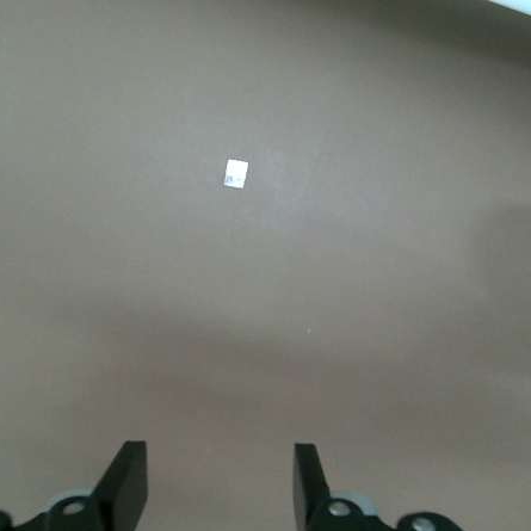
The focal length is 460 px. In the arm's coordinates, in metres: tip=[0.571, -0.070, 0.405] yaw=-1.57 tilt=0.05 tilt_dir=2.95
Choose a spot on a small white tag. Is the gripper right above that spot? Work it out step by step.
Small white tag: pixel (235, 178)
Spot straight below the gripper: (243, 295)
Gap right in the image ~ -0.007 m
Gap up in the image ~ 0.141 m
Image right, in the arm's axes = (cos(yaw), sin(yaw)) = (cos(-1.57), sin(-1.57)) = (0.001, -1.000)
Image up, in the arm's axes = (-sin(yaw), cos(yaw)) = (1.000, 0.001)
Move = gap right * image right + gap up * image up = -0.007 * (0.001, -1.000) + 0.141 * (1.000, 0.001) = (0.141, 0.007) m
Target = tip + move = (0.571, -0.070) + (0.141, 0.007) = (0.712, -0.063) m
Distance to move = sqrt(0.141**2 + 0.007**2) = 0.141 m
Lined up (within 0.02 m)? 0.141 >= 0.02, so no
